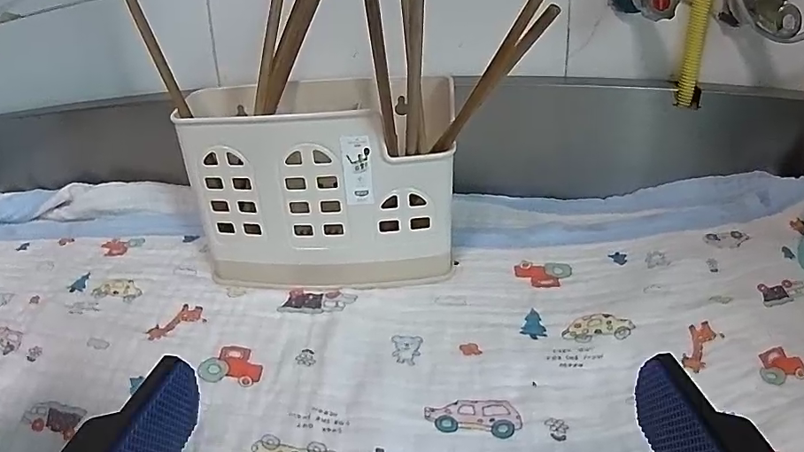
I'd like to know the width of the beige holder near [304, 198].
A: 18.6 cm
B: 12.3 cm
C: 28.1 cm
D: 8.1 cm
A
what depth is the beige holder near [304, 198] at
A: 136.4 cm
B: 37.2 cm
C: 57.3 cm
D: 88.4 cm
B
